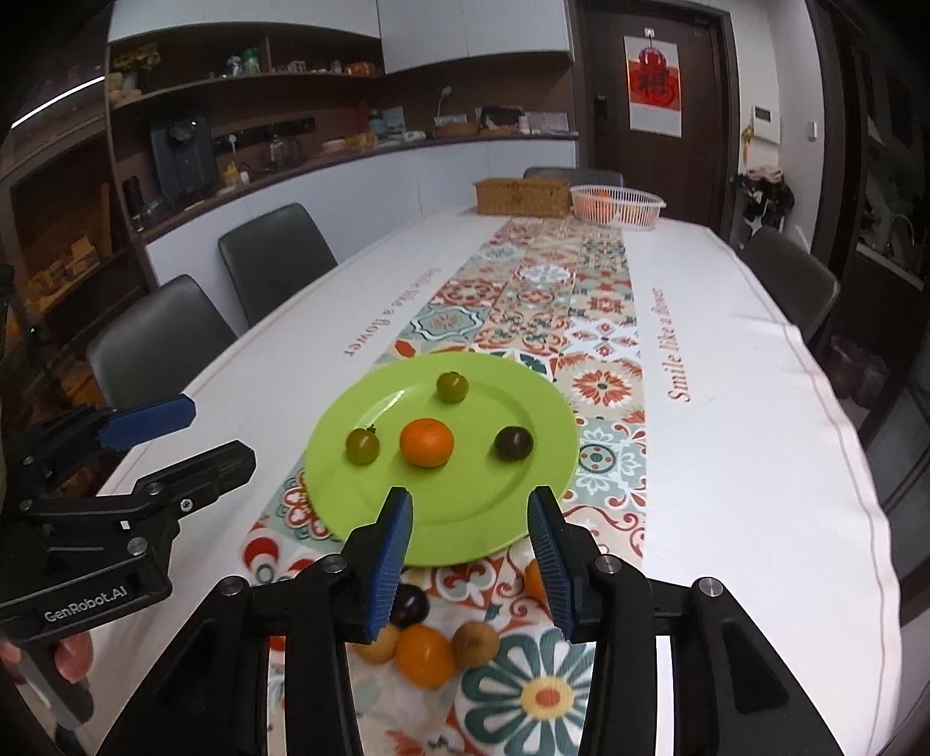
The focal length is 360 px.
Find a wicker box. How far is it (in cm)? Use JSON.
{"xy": [540, 198], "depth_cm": 84.1}
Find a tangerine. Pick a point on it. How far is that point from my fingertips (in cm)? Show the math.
Where the fingertips would meet: pixel (473, 499), depth ≈ 12.9 cm
Tangerine: pixel (428, 442), depth ≈ 25.9 cm
Ahead = object depth − fingertip depth = 25.9 − 12.9 = 13.0 cm
Right of the fingertips ≈ -3.2 cm
Down from the fingertips ≈ -0.6 cm
Distance = √(ahead² + right² + down²) = √(13.0² + (-3.2)² + (-0.6)²) = 13.4 cm
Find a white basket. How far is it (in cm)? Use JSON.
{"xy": [608, 206], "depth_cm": 77.4}
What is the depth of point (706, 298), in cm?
47.6
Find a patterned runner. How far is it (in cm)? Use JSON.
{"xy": [544, 298], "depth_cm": 48.8}
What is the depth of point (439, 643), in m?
0.159
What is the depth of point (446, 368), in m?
0.351
